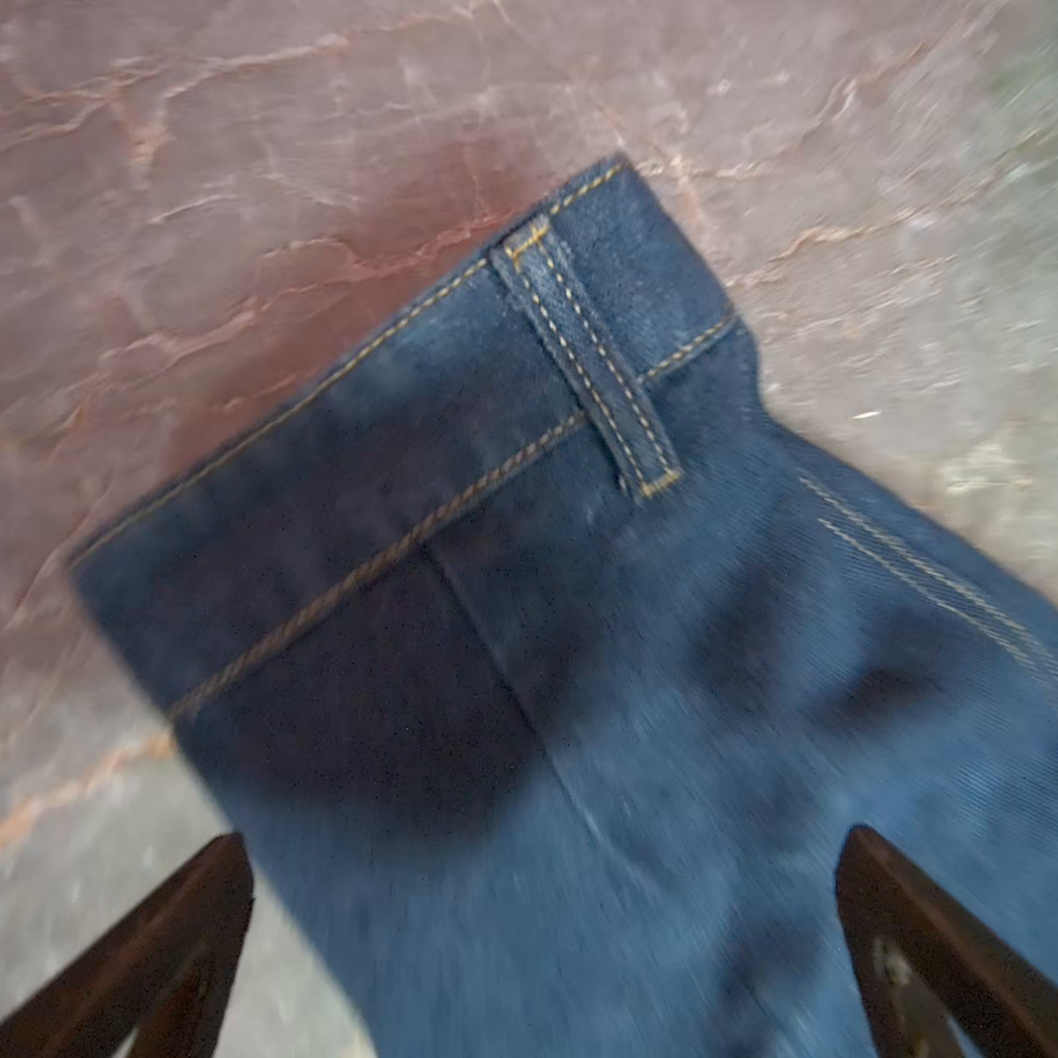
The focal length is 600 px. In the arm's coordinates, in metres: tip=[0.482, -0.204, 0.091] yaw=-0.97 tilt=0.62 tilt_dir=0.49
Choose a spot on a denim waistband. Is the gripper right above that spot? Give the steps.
Denim waistband: pixel (534, 346)
Spot straight below the gripper: (517, 759)
Error right in the picture ≈ 0.004 m
Error up in the picture ≈ 0.109 m
Picture right, in the arm's axes = (cos(yaw), sin(yaw)) = (cos(-0.97), sin(-0.97)) = (0.565, -0.825)
Picture up, in the arm's axes = (-sin(yaw), cos(yaw)) = (0.825, 0.565)
Move = error right · picture right + error up · picture up = 0.004 · (0.565, -0.825) + 0.109 · (0.825, 0.565) = (0.092, 0.058) m
Target = tip + move = (0.482, -0.204) + (0.092, 0.058) = (0.574, -0.146) m
Length of the move = √(0.092² + 0.058²) = 0.109 m
Lined up (within 0.02 m)? 0.109 ≥ 0.02, so no
